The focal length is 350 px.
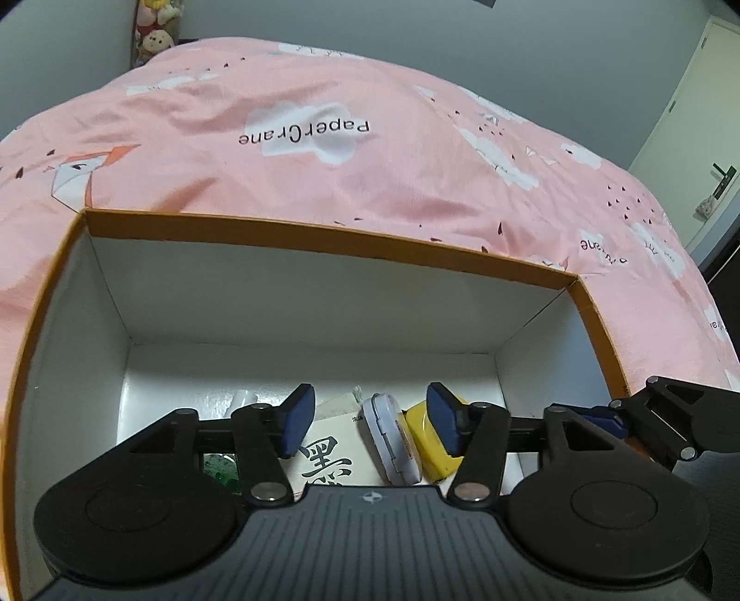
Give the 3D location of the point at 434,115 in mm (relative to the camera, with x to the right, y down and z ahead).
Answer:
(94, -286, 449)

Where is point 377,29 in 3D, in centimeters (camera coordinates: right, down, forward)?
(2.8, -142.8, 134.0)

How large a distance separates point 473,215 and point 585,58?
2033 mm

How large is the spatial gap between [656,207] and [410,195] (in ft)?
3.13

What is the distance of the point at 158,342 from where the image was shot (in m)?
0.19

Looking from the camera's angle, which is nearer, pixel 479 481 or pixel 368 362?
pixel 479 481

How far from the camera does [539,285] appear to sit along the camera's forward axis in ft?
0.68

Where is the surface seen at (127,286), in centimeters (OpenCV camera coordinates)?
(-12.8, -1.2, 14.9)

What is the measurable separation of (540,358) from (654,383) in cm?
10.6

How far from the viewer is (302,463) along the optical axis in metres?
0.17

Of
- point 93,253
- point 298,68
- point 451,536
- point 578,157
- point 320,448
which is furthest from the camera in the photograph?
point 578,157

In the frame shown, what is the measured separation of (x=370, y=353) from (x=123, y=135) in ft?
1.29

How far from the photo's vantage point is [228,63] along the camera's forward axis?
19.65 inches

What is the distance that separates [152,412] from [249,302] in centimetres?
9.2

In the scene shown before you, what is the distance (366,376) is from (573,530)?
198 mm

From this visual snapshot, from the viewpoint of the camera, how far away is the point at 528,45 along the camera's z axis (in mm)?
1350

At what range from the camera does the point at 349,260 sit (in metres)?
0.17

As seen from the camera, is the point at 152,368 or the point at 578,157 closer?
the point at 152,368

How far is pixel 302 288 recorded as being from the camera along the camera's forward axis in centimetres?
17.7

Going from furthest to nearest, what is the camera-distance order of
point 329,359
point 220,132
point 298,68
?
point 298,68 → point 220,132 → point 329,359

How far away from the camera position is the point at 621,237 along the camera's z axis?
608 mm

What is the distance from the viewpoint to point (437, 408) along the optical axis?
0.13m

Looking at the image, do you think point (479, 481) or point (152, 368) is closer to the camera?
point (479, 481)
